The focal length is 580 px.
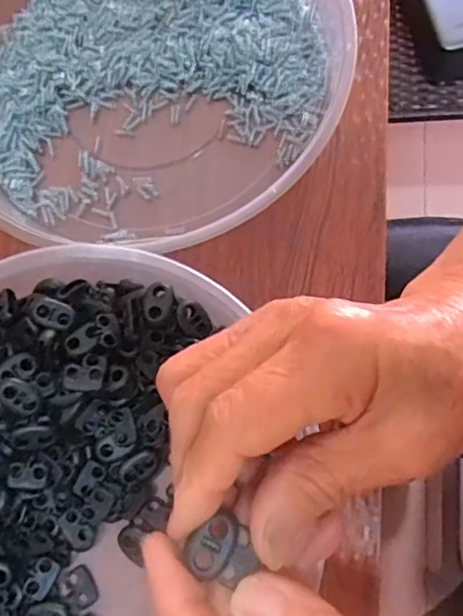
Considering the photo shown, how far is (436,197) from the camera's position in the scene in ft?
2.943

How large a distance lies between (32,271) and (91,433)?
0.281ft

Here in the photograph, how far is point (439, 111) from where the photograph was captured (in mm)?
557

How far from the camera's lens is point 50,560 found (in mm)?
281

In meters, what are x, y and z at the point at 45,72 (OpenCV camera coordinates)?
(-0.112, -0.142, 0.349)

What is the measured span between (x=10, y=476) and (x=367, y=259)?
204 mm

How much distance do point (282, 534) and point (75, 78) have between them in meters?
0.290

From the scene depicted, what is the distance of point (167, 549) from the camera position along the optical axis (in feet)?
0.598

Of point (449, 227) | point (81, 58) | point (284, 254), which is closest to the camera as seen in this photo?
point (284, 254)

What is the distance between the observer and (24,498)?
0.890ft

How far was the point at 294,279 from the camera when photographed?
31.5cm

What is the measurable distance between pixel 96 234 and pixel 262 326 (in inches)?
6.81

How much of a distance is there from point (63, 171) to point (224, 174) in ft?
0.312

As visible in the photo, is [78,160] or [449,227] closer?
[78,160]

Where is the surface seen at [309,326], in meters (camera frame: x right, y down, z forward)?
(0.022, 0.005, 0.166)

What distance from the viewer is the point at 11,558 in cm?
27.7

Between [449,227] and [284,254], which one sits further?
[449,227]

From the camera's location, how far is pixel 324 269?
1.021ft

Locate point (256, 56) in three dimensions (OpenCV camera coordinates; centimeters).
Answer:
(1.4, -14.5, 33.2)

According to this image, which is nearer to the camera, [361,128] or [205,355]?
[205,355]

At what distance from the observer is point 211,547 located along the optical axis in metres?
0.184

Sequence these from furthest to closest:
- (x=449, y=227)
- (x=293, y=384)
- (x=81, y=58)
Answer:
(x=449, y=227), (x=81, y=58), (x=293, y=384)

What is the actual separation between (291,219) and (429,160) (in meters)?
0.637
